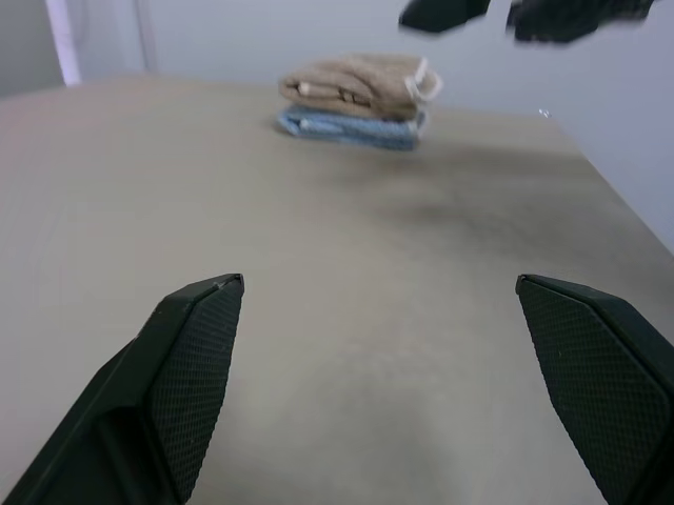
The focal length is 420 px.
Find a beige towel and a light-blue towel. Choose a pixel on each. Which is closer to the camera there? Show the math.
Beige towel: pixel (384, 86), depth ≈ 43.4 cm
Light-blue towel: pixel (308, 123), depth ≈ 48.5 cm
Depths: 43.4 < 48.5
Closer to the camera: beige towel
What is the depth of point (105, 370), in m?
0.07
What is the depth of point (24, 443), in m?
0.15
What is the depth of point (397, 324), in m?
0.21
